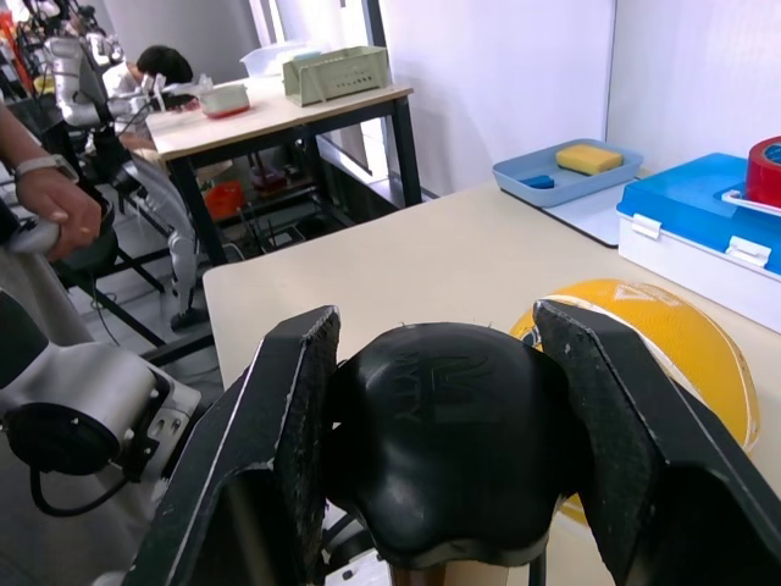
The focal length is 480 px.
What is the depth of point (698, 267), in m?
0.53
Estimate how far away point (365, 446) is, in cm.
7.4
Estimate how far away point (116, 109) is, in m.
1.63
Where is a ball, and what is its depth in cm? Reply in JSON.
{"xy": [683, 354], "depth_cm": 27.6}
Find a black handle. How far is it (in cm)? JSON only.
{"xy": [446, 421], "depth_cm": 7.1}
